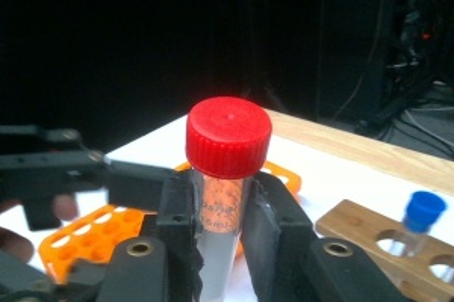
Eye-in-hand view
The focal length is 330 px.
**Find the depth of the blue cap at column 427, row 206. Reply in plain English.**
Around 16.9 cm.

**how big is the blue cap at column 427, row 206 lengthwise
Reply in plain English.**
Estimated 2.2 cm.

